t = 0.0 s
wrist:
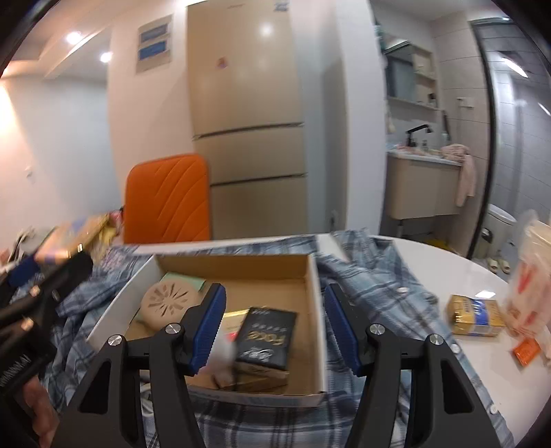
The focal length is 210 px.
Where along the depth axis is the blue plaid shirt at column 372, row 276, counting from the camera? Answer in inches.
approx. 9.3 inches
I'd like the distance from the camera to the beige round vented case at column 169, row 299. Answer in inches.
approx. 9.1 inches
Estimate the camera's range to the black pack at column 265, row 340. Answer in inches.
approx. 6.1 inches
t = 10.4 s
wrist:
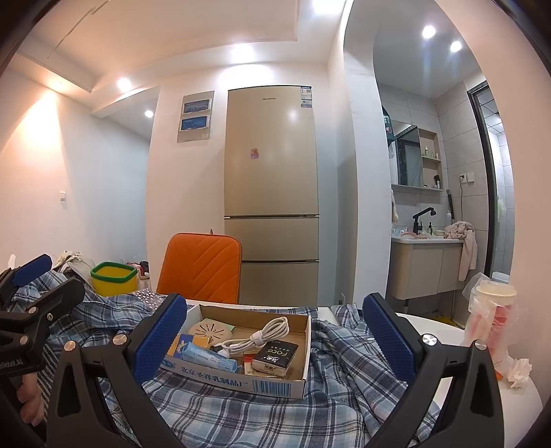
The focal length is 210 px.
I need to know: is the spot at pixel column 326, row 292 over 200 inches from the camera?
no
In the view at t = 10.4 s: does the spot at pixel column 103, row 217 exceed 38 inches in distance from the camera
yes
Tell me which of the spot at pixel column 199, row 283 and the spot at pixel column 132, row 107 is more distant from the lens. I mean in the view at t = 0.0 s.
the spot at pixel column 132, row 107
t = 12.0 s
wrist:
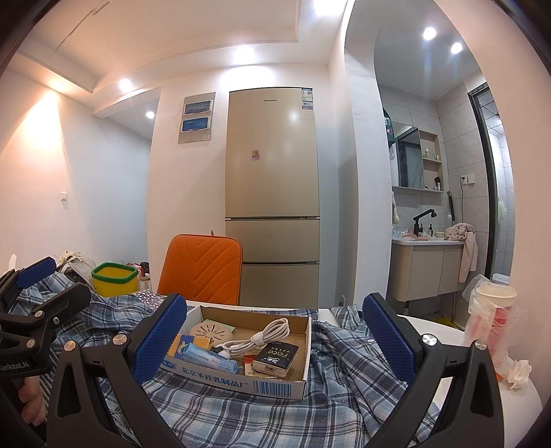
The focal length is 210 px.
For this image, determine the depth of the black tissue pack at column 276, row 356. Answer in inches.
approx. 10.1 inches
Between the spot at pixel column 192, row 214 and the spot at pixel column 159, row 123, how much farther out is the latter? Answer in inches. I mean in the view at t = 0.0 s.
approx. 31.3 inches
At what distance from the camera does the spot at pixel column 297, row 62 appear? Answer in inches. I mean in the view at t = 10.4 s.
approx. 60.4 inches
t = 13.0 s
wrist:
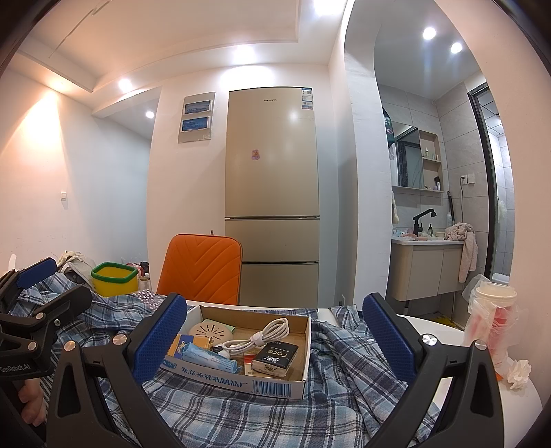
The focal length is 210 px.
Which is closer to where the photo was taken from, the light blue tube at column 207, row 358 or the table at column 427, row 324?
the light blue tube
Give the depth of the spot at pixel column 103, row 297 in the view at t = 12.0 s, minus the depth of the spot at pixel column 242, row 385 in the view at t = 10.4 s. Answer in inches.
4.8 inches
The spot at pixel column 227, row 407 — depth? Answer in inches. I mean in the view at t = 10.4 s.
approx. 7.4 inches
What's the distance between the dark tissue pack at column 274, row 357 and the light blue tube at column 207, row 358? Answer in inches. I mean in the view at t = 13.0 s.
approx. 3.6 inches
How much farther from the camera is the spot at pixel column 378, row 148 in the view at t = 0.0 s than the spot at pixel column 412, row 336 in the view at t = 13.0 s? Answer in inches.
36.9 inches
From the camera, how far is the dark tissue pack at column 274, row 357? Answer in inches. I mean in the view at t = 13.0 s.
approx. 9.9 inches
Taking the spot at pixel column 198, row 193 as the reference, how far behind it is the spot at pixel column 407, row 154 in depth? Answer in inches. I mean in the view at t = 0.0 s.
approx. 23.9 inches
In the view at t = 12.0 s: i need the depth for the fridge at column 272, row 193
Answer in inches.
approx. 44.7 inches
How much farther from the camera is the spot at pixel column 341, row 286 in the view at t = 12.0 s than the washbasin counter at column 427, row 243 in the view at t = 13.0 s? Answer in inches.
14.0 inches
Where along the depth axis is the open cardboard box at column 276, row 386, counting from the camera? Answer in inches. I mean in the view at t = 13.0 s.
approx. 8.4 inches
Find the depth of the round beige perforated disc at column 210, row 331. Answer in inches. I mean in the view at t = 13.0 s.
approx. 13.8 inches
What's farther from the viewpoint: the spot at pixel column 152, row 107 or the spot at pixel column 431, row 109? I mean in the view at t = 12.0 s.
the spot at pixel column 152, row 107
